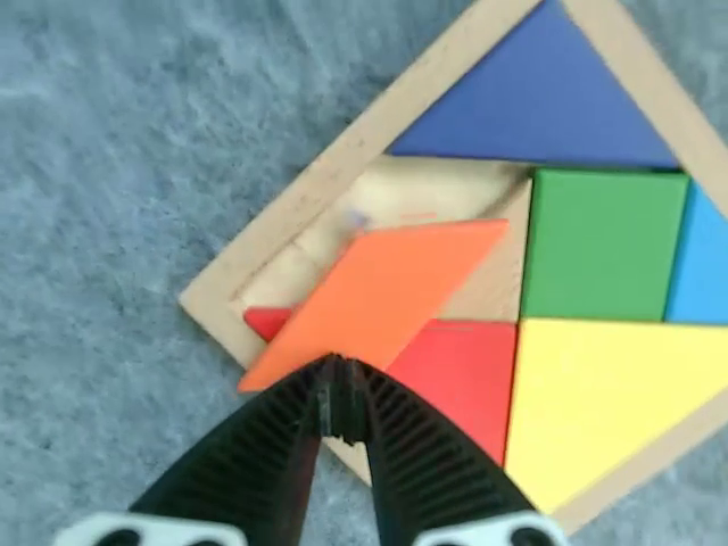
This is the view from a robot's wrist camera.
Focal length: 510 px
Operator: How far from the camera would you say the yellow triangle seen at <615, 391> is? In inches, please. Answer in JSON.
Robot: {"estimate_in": 5.2}
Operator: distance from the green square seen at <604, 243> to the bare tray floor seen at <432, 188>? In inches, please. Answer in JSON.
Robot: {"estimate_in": 1.7}
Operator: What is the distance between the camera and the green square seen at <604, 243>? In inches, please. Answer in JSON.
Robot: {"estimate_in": 4.8}
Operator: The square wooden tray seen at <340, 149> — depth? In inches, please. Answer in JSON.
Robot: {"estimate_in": 4.6}
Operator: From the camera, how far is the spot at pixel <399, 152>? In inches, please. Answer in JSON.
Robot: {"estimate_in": 4.6}
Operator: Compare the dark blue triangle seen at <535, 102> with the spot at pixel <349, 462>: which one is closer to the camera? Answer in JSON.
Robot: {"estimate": "dark blue triangle seen at <535, 102>"}
